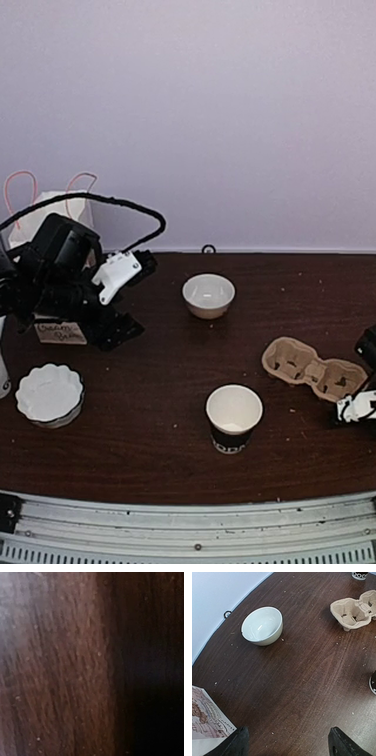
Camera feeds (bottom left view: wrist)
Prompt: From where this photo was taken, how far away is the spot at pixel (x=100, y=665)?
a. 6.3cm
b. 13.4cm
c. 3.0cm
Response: a

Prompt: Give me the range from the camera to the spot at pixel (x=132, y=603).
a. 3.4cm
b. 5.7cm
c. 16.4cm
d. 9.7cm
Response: b

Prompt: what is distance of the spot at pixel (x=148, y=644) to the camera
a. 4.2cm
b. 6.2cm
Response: b

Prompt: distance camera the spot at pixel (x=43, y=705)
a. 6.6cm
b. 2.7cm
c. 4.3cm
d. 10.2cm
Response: a

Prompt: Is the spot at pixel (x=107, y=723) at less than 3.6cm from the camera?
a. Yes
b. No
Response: b

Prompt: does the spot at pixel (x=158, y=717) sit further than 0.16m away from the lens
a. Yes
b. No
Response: b

